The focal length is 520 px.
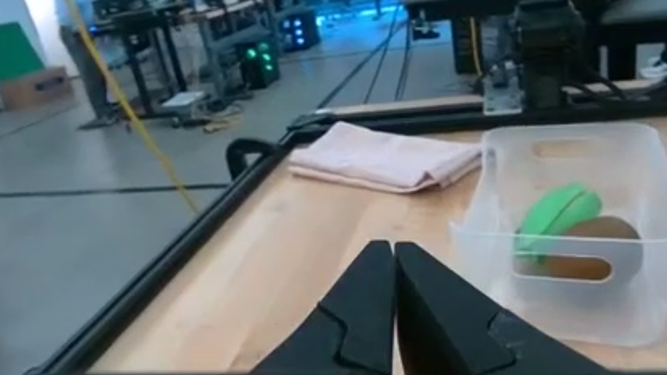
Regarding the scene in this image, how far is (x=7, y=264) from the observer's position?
261.8cm

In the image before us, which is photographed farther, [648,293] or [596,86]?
[596,86]

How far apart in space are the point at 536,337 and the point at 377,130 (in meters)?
0.73

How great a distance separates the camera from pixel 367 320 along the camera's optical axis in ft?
0.23

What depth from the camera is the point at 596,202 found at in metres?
0.41

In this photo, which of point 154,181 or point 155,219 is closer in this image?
point 155,219

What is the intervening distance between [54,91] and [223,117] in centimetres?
238.2

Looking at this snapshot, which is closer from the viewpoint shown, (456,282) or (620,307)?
(456,282)

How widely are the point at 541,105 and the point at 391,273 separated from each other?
2.231 feet

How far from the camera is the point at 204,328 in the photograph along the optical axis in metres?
0.42

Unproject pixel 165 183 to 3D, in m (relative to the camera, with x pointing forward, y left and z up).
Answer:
(3.267, 1.038, 0.026)

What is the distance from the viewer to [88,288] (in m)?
2.28

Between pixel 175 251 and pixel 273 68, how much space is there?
4774 mm

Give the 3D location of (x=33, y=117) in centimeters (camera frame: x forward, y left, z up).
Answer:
(540.6, 307.9, 72.1)

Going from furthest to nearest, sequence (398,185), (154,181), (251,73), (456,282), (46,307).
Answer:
(251,73) → (154,181) → (46,307) → (398,185) → (456,282)

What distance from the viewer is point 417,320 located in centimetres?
8.3

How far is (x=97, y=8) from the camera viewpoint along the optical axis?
3964 mm

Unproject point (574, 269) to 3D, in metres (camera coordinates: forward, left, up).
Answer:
(0.329, -0.154, -0.052)

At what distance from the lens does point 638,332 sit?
31.7cm

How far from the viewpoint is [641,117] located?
26.00 inches

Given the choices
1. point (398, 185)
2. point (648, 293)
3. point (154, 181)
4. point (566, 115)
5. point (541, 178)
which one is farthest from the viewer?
point (154, 181)

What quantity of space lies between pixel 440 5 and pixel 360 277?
1183mm

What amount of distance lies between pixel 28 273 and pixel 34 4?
3.96m
